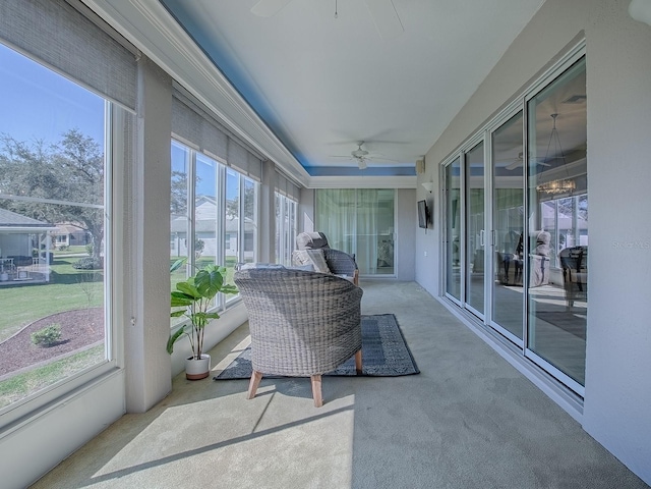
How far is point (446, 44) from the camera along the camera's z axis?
2746 mm

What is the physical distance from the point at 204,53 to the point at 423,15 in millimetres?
1591

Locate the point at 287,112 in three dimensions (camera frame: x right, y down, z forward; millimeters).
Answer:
(-493, -1702, 4320)

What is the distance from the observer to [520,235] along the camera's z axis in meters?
2.77

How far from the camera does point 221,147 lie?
3.39 meters

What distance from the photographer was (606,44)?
1.66 metres

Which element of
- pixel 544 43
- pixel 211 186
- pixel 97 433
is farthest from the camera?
pixel 211 186

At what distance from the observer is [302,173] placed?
6.89m

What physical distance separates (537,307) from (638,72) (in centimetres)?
164

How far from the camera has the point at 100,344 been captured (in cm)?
193

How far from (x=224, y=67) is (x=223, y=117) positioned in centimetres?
49

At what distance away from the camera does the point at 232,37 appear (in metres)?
2.61

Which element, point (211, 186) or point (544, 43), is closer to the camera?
point (544, 43)

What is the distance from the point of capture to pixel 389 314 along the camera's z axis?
4.47m

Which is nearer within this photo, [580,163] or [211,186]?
[580,163]

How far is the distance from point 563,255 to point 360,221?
19.4ft

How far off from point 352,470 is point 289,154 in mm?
4675

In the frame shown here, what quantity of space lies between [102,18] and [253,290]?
1614 mm

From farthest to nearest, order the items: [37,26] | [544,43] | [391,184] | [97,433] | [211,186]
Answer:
[391,184] > [211,186] > [544,43] > [97,433] > [37,26]

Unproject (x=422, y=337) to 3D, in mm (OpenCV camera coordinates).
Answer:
(1007, 965, 3465)

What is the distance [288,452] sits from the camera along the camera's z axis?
64.6 inches

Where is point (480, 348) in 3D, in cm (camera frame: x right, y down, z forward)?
(144, 97, 310)

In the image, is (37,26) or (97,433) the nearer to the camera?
(37,26)
